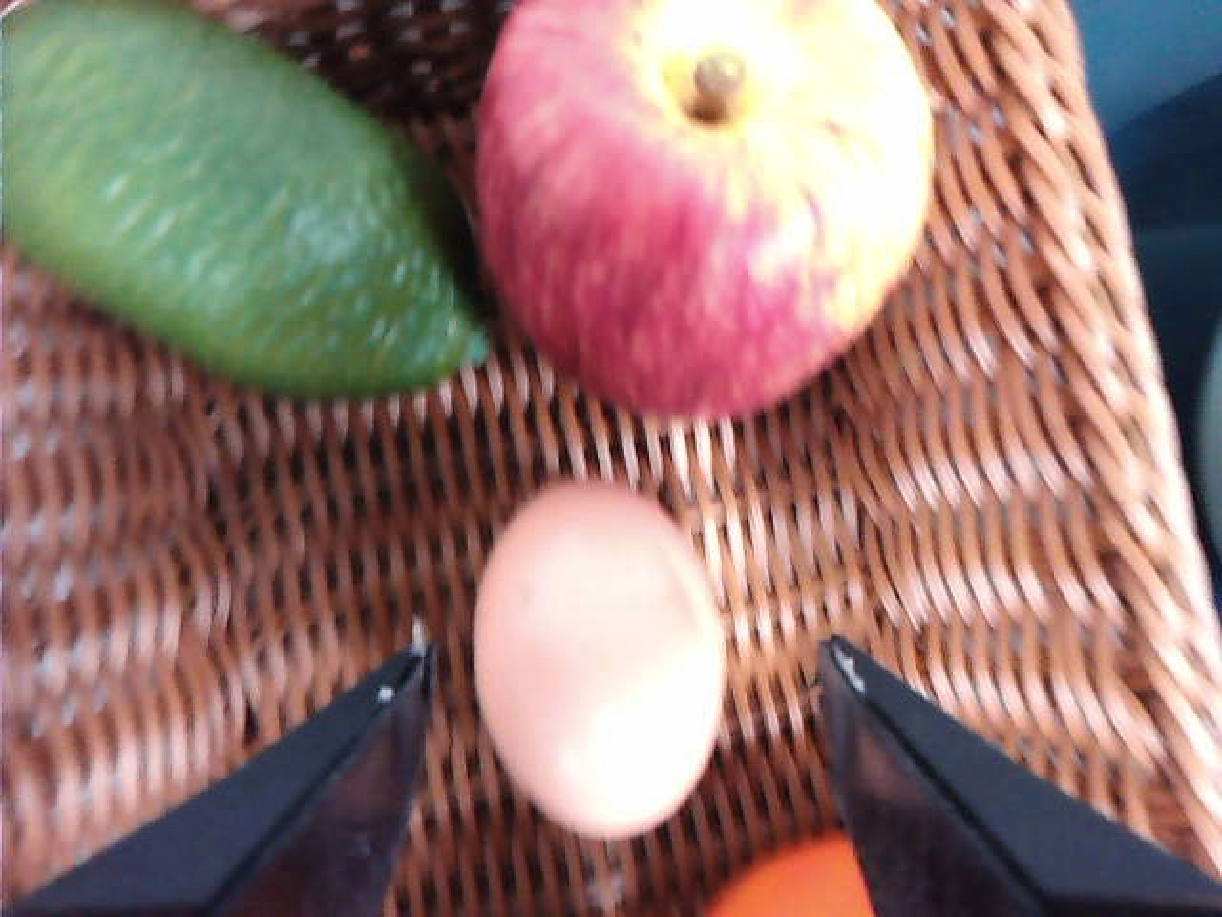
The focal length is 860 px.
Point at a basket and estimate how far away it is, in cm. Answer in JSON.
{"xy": [965, 505], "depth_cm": 16.3}
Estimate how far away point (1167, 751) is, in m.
0.138
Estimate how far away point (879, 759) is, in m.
0.100
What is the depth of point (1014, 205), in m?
0.144
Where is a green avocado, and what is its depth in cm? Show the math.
Pixel: (193, 180)
Edges: (160, 337), (307, 73)
Apparent size = sqrt((307 - 160)^2 + (337 - 73)^2) = 302 px
True size ≈ 4.6 cm
Distance from the camera = focal length * true size / apparent size = 860 * 4.6 / 302 = 13.1 cm
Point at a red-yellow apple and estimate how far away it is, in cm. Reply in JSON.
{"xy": [701, 170], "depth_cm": 11.3}
